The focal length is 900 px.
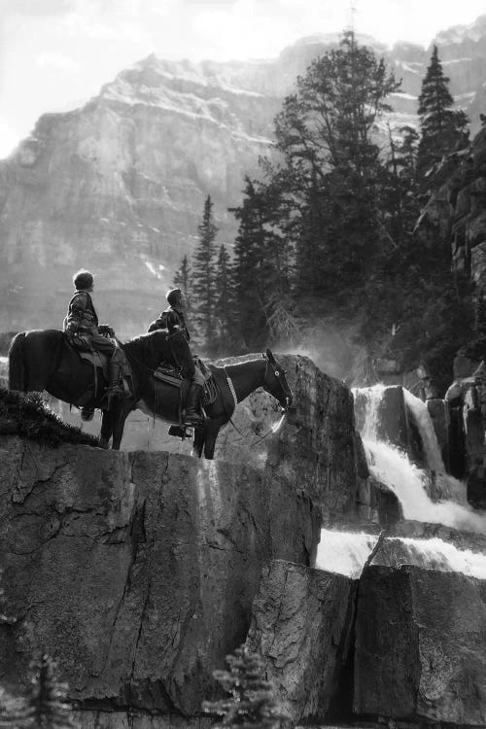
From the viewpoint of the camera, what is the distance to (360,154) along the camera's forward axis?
52.0 metres

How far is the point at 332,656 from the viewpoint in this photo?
12.9 m

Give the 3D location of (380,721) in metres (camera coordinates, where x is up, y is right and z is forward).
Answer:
(-4.95, 1.90, 12.40)

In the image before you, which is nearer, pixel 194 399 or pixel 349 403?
pixel 194 399

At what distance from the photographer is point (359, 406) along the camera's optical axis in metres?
34.1

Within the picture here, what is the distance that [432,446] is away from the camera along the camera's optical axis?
33781mm

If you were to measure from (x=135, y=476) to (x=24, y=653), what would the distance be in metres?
2.74

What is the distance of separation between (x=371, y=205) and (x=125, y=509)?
4105cm

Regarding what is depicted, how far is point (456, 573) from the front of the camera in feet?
43.5

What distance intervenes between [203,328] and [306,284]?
15.1 m

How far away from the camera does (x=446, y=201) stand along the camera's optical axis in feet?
156

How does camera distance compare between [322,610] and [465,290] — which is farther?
[465,290]

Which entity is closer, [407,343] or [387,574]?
[387,574]

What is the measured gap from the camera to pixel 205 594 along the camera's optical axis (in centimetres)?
1205

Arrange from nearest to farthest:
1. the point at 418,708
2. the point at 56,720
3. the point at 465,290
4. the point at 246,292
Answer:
the point at 56,720
the point at 418,708
the point at 465,290
the point at 246,292

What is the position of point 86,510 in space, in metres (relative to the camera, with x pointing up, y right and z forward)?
(-1.92, -2.05, 11.77)

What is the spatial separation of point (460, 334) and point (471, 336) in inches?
24.0

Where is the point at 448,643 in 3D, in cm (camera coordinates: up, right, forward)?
(-393, 289, 1259)

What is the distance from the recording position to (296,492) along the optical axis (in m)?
14.4

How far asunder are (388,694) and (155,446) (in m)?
15.1

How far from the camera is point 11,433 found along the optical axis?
11.7 m

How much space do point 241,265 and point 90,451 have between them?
150ft

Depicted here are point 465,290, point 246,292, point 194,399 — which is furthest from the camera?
point 246,292
